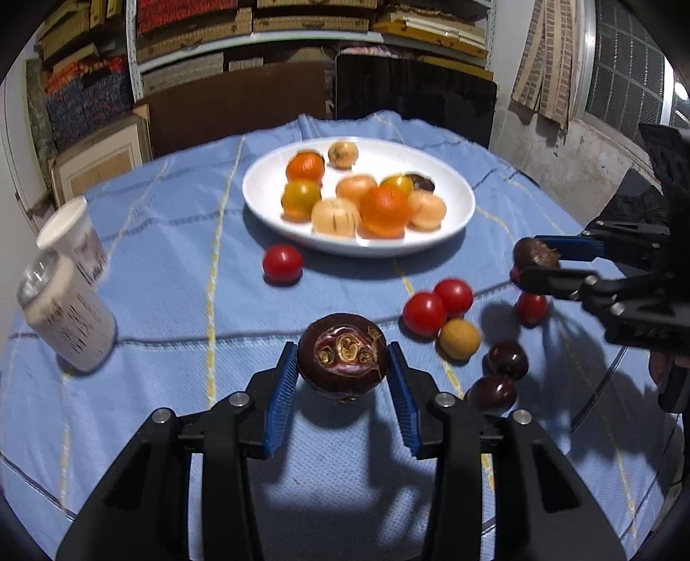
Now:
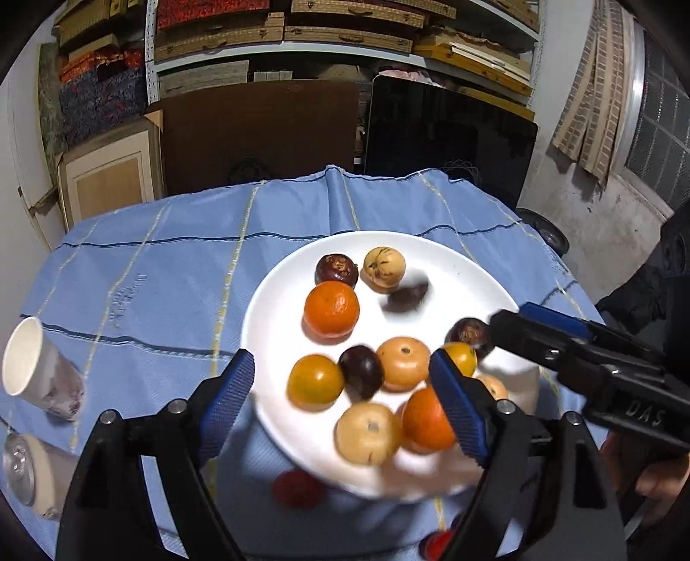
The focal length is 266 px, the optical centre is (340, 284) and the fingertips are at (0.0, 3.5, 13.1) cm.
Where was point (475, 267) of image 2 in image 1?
[416, 153]
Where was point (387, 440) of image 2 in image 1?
[345, 210]
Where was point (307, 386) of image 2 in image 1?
[292, 197]
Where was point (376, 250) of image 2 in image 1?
[336, 143]
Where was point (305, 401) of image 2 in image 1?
[290, 207]
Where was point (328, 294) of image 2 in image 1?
[301, 157]
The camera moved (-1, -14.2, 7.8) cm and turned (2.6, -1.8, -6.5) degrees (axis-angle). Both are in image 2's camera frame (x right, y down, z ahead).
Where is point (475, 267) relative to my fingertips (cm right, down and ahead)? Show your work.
In image 1: (416, 153)
Lens distortion: too large to triangulate
Estimated depth ≈ 26.5 cm
Right of the camera ≈ 14.8 cm
Down from the camera ≈ -1.9 cm
Offset = (right, down, depth) - fingertips = (14.8, -1.9, 26.5) - (0.0, 3.5, 13.1) = (14.8, -5.4, 13.4) cm
Would the fingertips close on that exact spot? no
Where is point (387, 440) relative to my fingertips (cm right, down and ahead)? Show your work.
In image 1: (345, 210)
Lens distortion: too large to triangulate
Estimated depth ≈ 13.8 cm
Right of the camera ≈ 2.8 cm
Down from the camera ≈ 9.4 cm
Offset = (right, down, depth) - fingertips = (2.8, 9.4, 13.8) - (0.0, 3.5, 13.1) = (2.8, 5.9, 0.7) cm
Would the fingertips close on that exact spot? no
